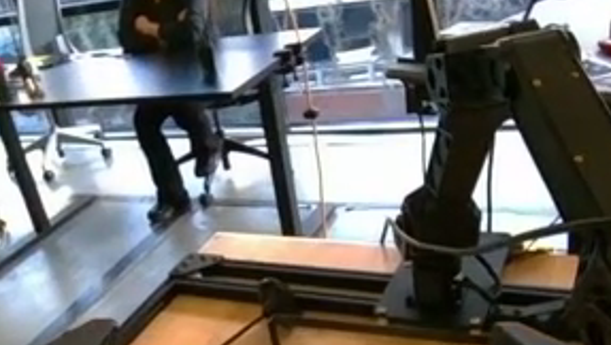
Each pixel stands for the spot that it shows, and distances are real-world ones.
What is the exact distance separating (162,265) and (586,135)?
8.611ft

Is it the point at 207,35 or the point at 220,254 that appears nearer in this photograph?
the point at 220,254

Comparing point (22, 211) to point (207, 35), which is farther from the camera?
point (22, 211)

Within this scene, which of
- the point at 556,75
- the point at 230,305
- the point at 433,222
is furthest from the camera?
the point at 230,305

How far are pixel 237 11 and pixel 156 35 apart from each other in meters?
0.851

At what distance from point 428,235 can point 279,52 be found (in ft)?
6.373

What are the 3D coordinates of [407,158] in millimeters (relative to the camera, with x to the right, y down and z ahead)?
(483, -61, 3423)

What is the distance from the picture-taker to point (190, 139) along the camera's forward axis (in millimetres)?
3355

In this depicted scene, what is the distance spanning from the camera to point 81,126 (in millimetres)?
4363

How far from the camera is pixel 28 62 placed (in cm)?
287.3

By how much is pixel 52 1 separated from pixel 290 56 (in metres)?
2.013

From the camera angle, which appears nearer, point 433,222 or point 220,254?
point 433,222

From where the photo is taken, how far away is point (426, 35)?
130.4 centimetres

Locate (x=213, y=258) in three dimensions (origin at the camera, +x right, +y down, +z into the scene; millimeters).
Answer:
(-139, 130, 1023)

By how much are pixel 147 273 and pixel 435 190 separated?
2312 mm

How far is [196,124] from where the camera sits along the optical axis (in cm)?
330.9

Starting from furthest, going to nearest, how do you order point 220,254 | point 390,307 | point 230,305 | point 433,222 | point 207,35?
point 207,35 → point 220,254 → point 230,305 → point 390,307 → point 433,222

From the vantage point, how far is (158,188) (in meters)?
3.246

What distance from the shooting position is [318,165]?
3351 millimetres

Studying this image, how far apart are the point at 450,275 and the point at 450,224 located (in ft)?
0.314

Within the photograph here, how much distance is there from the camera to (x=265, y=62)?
2.508 m

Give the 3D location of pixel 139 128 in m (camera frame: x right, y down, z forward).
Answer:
(-0.750, -0.194, 3.060)

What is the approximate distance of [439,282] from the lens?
0.797 m
